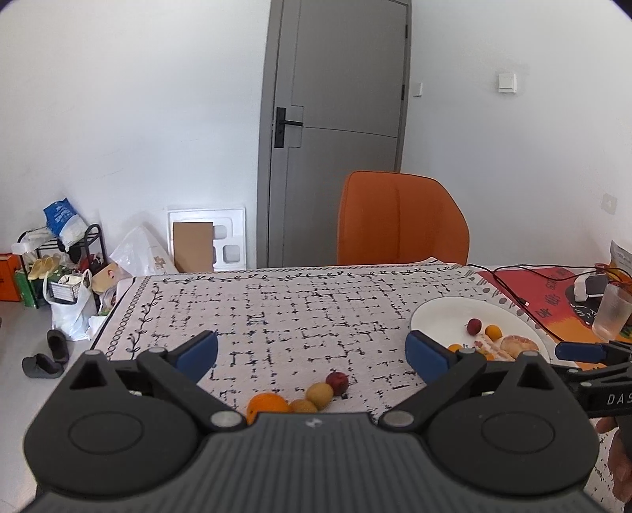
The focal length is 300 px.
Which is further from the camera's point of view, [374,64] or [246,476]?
[374,64]

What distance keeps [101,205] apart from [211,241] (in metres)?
0.763

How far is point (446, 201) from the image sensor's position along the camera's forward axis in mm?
882

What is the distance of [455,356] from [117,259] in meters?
1.712

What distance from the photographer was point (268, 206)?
5.553 ft

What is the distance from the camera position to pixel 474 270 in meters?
0.629

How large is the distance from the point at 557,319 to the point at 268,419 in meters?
0.632

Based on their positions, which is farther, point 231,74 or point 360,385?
point 231,74

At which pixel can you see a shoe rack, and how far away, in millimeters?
(63, 268), 1218 millimeters

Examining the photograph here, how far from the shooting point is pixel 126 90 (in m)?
1.196

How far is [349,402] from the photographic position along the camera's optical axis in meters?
0.278

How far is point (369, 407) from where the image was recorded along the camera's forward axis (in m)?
0.273

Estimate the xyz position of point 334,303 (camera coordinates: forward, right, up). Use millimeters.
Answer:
(446, 32, -61)

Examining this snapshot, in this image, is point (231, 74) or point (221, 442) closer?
point (221, 442)

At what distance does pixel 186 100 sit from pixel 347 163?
3.342 ft

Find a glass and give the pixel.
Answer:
(612,312)

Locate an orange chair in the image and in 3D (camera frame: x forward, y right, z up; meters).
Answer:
[401, 219], at (0.883, 0.274, 0.136)

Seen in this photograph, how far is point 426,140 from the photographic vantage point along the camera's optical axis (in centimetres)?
147.0

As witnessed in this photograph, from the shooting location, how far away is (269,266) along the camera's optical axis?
72.57 inches

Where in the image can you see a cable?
(514, 292)

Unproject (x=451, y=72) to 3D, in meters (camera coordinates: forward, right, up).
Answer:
(1.151, 0.706, 0.977)

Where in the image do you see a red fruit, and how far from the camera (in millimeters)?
[338,382], 283 millimeters
